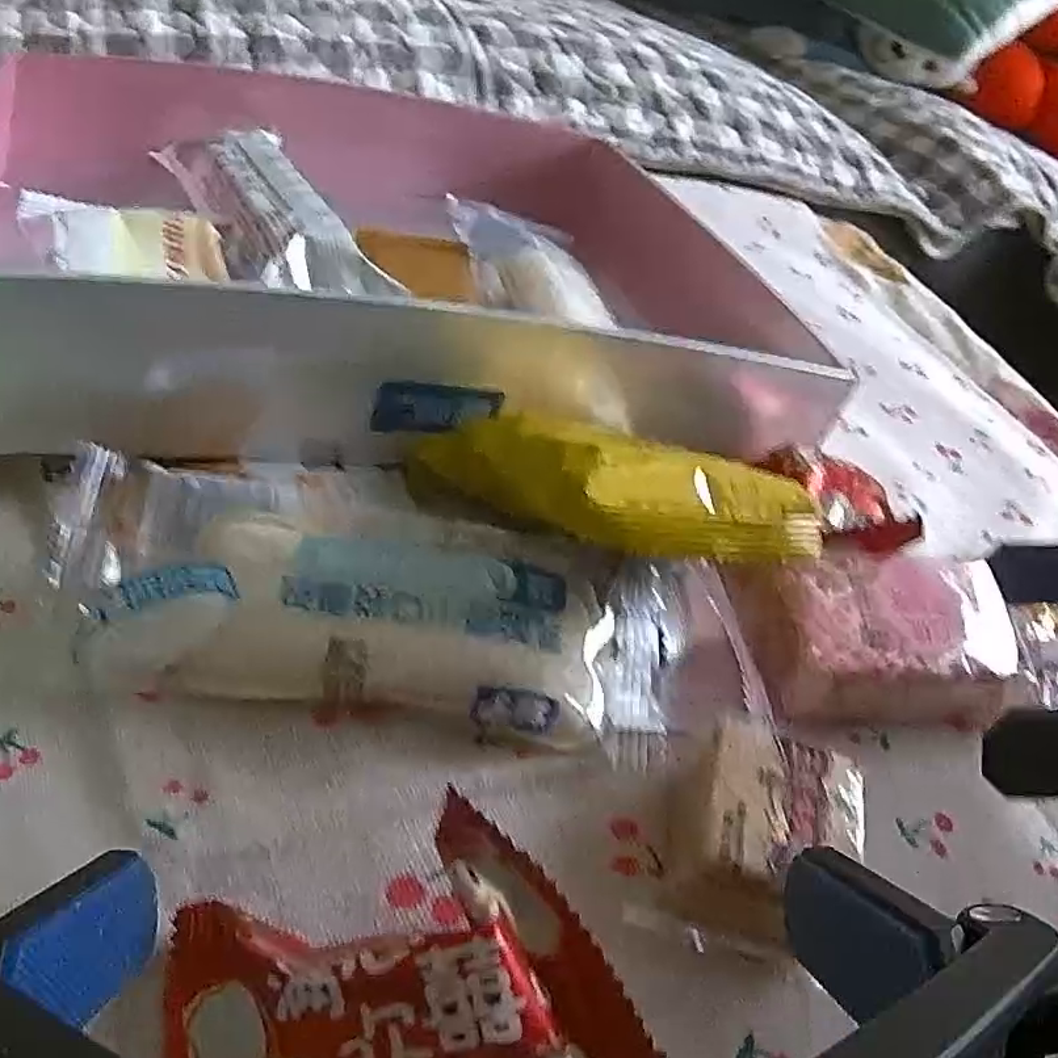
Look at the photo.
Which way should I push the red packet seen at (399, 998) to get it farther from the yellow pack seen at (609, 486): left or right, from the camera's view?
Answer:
left
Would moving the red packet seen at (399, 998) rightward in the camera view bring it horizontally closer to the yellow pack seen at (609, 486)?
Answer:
yes
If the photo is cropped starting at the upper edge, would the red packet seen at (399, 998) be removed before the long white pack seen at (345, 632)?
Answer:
no
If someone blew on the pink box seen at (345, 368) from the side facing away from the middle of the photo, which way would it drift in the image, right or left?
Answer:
right
